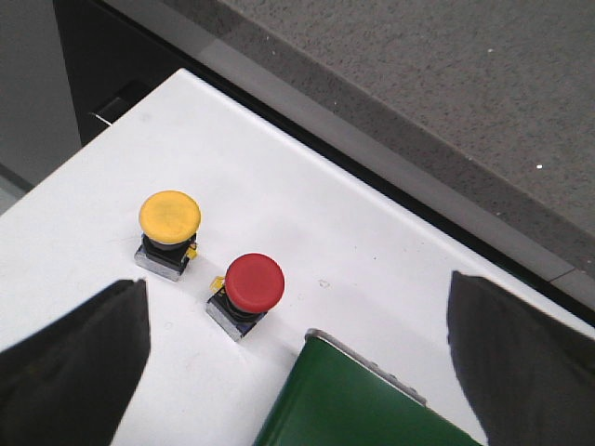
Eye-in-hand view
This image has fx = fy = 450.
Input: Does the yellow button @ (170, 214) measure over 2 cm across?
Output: yes
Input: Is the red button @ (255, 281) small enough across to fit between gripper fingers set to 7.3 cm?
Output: yes
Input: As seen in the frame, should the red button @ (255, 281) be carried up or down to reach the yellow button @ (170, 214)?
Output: up
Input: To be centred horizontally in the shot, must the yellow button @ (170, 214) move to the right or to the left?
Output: right
